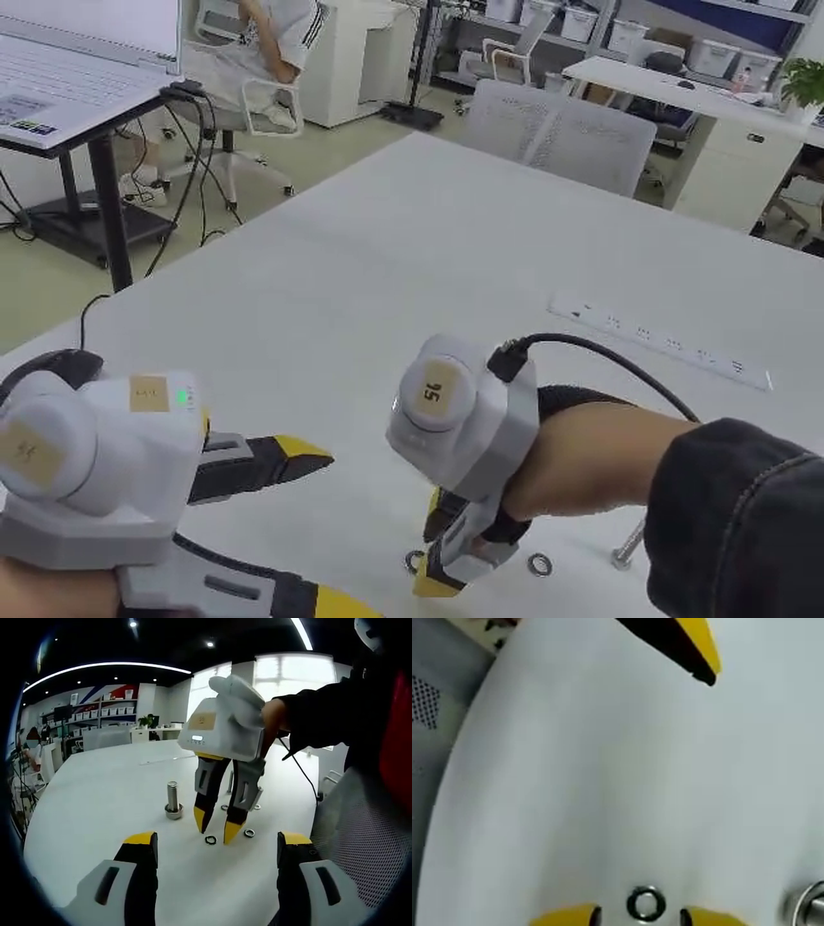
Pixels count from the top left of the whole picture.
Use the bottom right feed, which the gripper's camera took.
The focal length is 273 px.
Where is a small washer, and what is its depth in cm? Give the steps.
Location: (646, 904)
Opposite edges: (626, 904), (665, 904)
Size in the image = 665 − 626 = 39 px
Real size ≈ 1.9 cm
Distance = focal length × real size ÷ size in the image = 273 × 1.9 ÷ 39 = 13.3 cm
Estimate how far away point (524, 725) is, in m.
0.154
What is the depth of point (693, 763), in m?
0.142
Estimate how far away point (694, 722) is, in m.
0.147
